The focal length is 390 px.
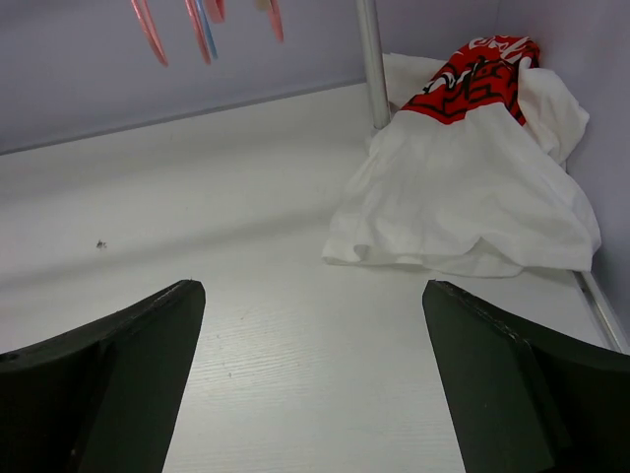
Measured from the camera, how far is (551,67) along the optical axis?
1.619 feet

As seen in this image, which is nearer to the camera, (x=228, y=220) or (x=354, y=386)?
(x=354, y=386)

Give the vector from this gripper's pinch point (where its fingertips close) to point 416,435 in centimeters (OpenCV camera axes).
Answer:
(10.4, 17.6, 23.0)

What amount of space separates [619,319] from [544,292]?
3.05 inches

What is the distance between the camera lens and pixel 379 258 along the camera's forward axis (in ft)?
1.585

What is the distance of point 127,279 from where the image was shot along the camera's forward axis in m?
0.542

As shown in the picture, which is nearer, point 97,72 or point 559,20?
point 559,20

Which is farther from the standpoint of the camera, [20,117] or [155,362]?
[20,117]

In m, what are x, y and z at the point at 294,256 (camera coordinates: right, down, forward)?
(-0.022, 0.029, 0.514)

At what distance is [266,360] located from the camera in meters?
0.446

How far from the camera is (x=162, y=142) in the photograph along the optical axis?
2.256 ft

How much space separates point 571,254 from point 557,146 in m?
0.153

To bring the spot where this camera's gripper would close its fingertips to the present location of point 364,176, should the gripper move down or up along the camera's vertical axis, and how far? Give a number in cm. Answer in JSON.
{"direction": "up", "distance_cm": 10.1}

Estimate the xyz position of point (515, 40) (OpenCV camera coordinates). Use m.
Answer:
(0.292, -0.278, 0.549)

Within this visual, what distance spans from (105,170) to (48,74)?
0.617 ft

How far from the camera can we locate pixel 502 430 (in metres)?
0.088

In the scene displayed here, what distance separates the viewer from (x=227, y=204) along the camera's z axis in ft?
1.913

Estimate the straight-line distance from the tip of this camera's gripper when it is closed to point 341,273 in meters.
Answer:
0.343

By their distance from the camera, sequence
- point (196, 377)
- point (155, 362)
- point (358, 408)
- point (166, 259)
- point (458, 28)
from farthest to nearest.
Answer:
1. point (458, 28)
2. point (166, 259)
3. point (196, 377)
4. point (358, 408)
5. point (155, 362)

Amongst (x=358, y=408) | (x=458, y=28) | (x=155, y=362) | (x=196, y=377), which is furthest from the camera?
(x=458, y=28)

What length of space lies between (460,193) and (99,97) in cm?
64.6

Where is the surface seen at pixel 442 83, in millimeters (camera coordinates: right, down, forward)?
(192, -222, 564)

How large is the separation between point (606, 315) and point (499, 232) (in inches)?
5.47

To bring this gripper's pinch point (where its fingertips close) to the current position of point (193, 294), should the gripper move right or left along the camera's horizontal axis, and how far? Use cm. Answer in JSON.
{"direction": "left", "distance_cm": 4.3}

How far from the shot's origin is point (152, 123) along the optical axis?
2.419ft

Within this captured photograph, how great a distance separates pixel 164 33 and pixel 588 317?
2.308 ft

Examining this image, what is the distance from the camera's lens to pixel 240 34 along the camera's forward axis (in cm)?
62.8
